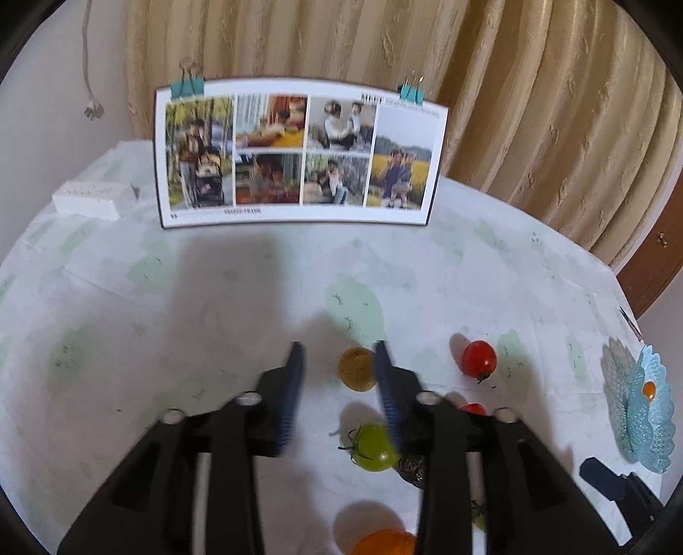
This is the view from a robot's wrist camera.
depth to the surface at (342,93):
195 millimetres.
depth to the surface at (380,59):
499 millimetres.
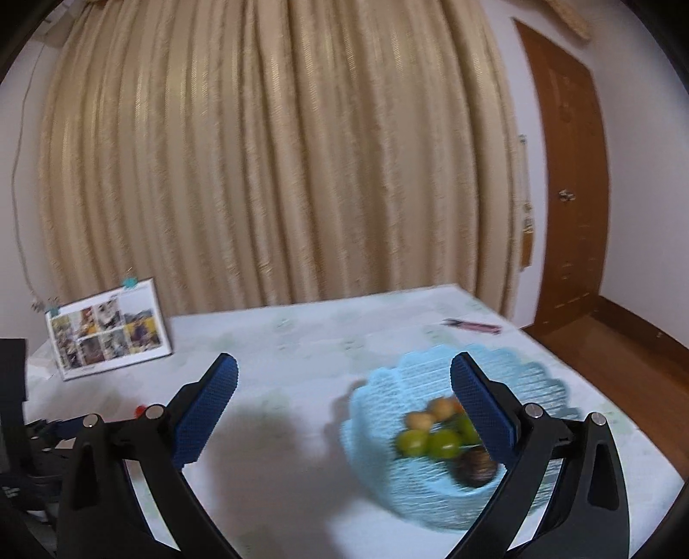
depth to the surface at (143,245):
780 millimetres.
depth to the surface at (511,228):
900 millimetres.
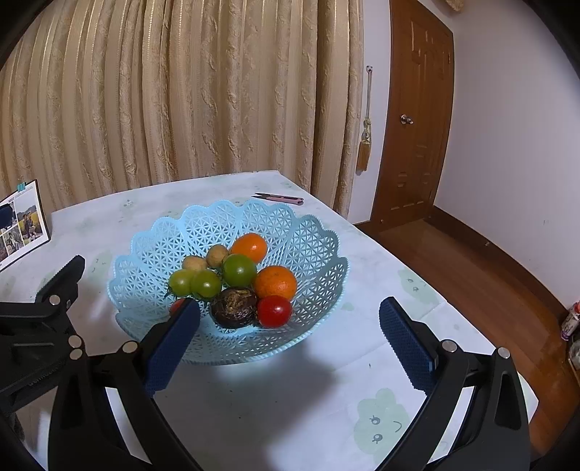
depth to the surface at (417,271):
1407 millimetres.
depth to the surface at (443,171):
1825 millimetres.
